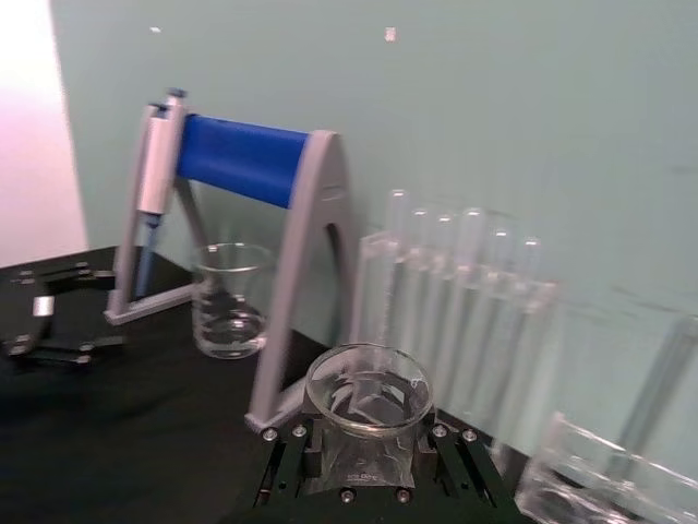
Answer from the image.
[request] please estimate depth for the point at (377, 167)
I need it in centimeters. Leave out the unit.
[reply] 44
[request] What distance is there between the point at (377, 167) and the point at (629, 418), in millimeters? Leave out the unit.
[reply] 312
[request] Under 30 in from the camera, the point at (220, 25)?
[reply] yes
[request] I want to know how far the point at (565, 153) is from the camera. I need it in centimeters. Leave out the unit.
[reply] 32
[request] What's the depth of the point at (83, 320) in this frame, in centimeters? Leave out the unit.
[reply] 56
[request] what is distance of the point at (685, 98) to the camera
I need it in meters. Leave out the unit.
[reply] 0.27
